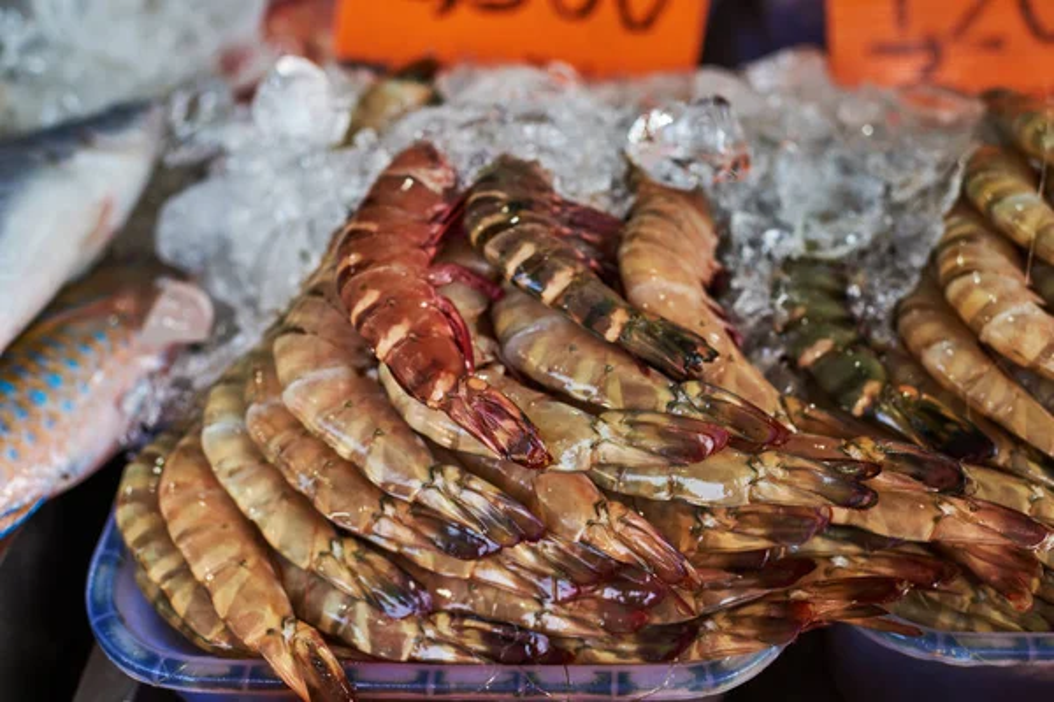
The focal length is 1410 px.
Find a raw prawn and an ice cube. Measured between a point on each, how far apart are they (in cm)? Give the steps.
Raw prawn: pixel (415, 302), depth ≈ 57.4 cm
Ice cube: pixel (689, 143), depth ≈ 65.4 cm
Offset across the image ≈ 14.3 cm
Depth offset = 65.4 - 57.4 = 8.0 cm
Straight-line distance = sqrt(offset across the image^2 + depth offset^2) = sqrt(14.3^2 + 8.0^2) = 16.4 cm
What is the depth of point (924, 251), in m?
0.650
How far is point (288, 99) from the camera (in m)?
0.765
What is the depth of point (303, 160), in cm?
74.7
